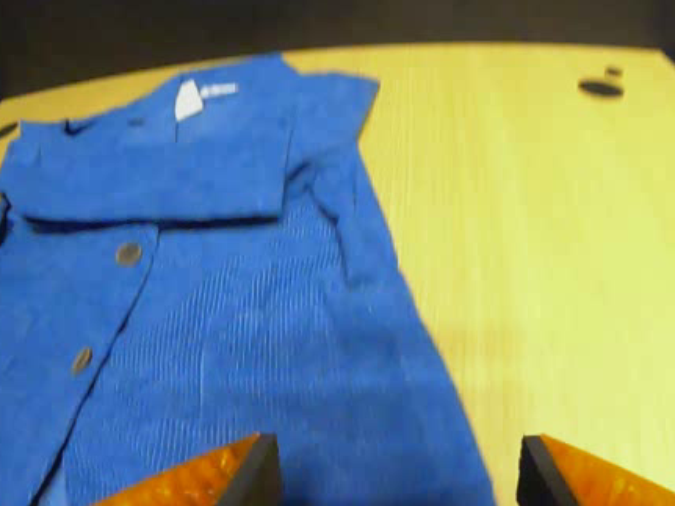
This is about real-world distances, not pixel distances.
The segment joining the point at x=530, y=428 and the point at x=467, y=321 has a length of 8.8 cm.
The actual distance between the point at x=254, y=72 and the point at x=226, y=112 is close to 10.4 cm.
Relative to the camera, the point at x=559, y=491 sits at a depth of 10.4 cm.
Straight-line distance, the point at x=652, y=494 to the point at x=559, y=491: 2.5 cm.
Comparing how far the point at x=467, y=321 and the point at x=530, y=428 are from the camera, the nearer is the point at x=530, y=428.
Of the point at x=652, y=494 and the point at x=254, y=72, the camera is farther from the point at x=254, y=72.
From the lens, the point at x=226, y=112 is about 54.9 cm away.
In camera coordinates, the point at x=595, y=90 has a depth of 50.2 cm.
